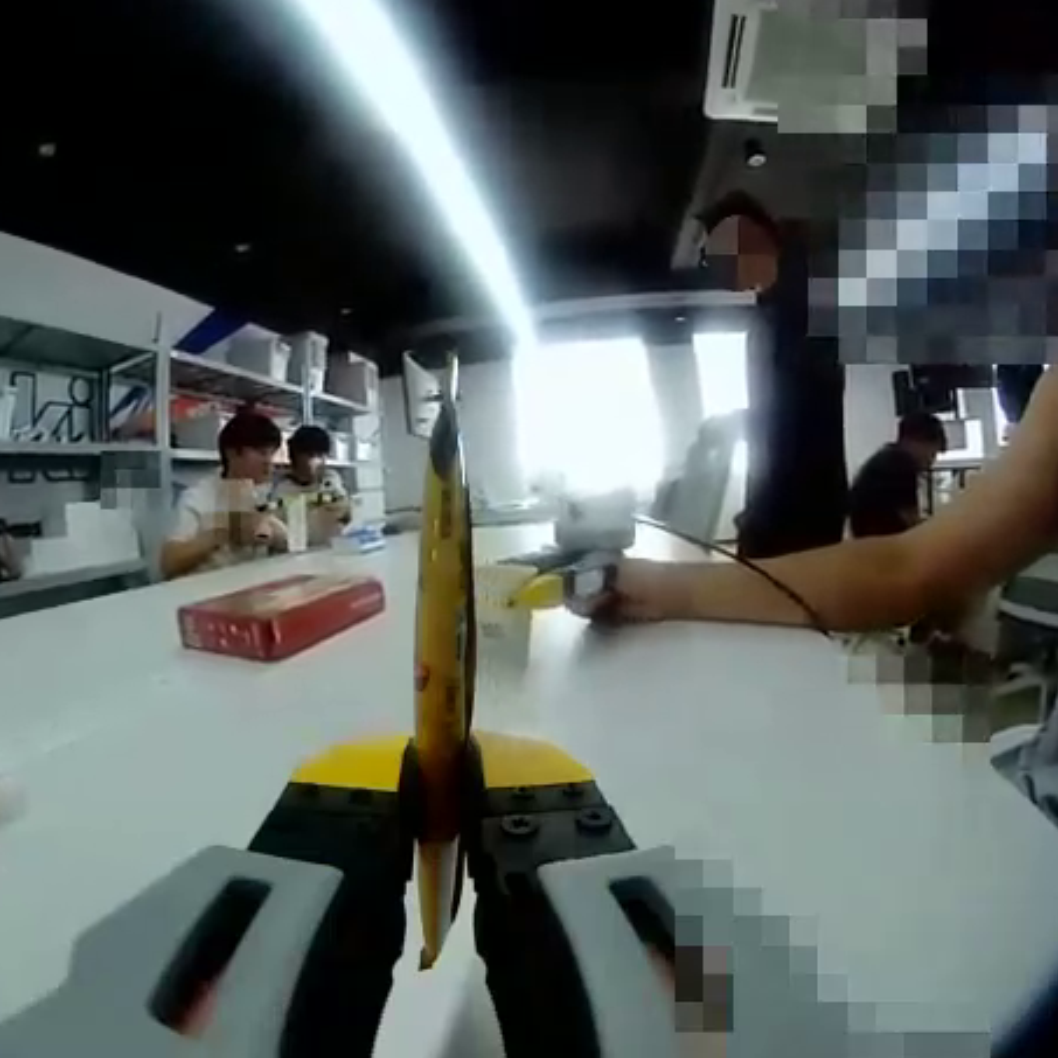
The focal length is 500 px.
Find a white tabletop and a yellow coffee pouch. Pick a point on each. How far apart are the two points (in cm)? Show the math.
White tabletop: pixel (141, 746), depth ≈ 26.7 cm
Yellow coffee pouch: pixel (442, 643), depth ≈ 10.0 cm
Offset across the image ≈ 26.1 cm
Depth offset = 26.7 - 10.0 = 16.7 cm
Total distance = √(offset across the image² + depth offset²) = √(26.1² + 16.7²) = 31.0 cm
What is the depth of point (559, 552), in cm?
50.5
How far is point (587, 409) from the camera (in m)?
4.93
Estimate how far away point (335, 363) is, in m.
4.68
